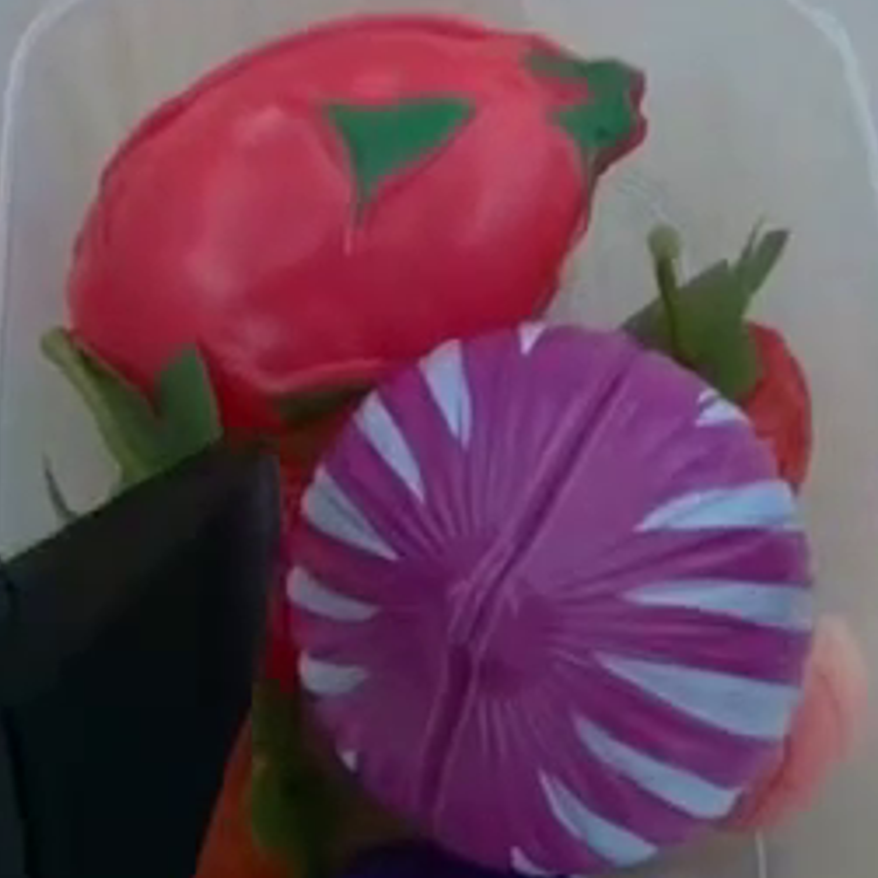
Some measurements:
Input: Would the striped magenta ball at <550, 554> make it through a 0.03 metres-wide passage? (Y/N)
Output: N
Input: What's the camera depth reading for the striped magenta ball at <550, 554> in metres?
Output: 0.103 metres
